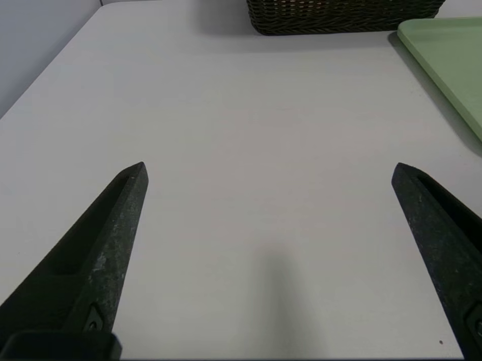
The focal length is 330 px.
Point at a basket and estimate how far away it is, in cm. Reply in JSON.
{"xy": [281, 17], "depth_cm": 39.8}
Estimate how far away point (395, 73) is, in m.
0.346
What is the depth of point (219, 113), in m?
0.310
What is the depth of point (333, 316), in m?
0.177
